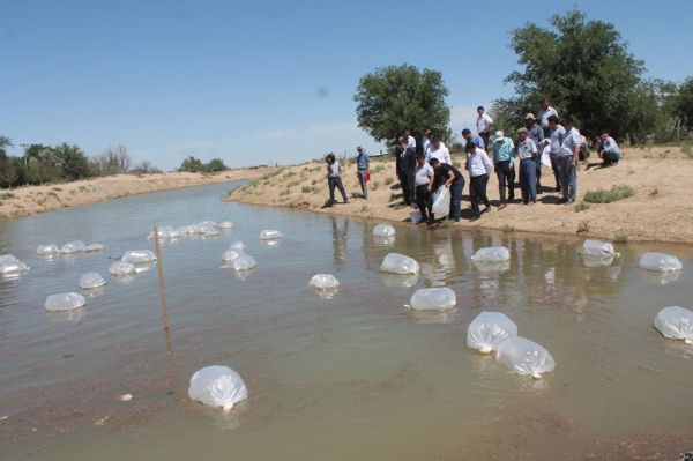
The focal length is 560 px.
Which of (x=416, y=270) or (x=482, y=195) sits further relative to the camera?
(x=482, y=195)

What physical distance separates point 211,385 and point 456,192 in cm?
975

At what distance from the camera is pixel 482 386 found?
4801mm

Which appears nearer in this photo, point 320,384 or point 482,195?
point 320,384

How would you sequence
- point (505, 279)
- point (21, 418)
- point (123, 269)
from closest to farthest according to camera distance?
1. point (21, 418)
2. point (505, 279)
3. point (123, 269)

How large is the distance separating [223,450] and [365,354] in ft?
6.59

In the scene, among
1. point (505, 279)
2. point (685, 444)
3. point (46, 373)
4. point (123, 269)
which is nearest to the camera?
point (685, 444)

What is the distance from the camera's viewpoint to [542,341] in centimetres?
571

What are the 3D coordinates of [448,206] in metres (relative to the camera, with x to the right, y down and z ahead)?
(2.47, -0.59, 13.55)

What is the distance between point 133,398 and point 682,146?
55.6ft

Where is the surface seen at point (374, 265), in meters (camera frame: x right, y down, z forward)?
(0.52, 0.64, 10.28)

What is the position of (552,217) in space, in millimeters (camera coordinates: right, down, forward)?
(4548, -280, 12352)

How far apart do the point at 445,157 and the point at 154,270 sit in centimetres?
716

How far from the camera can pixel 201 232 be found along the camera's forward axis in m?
16.7

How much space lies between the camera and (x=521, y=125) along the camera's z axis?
2623cm

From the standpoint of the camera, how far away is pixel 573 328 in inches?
237

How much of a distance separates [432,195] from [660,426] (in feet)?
33.0

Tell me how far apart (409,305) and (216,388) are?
10.6 ft

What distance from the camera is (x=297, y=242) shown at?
45.9ft

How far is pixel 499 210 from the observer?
13648mm

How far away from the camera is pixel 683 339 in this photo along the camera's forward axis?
5.41 m

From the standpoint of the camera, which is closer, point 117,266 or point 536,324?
point 536,324

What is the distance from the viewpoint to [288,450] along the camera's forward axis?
411 cm
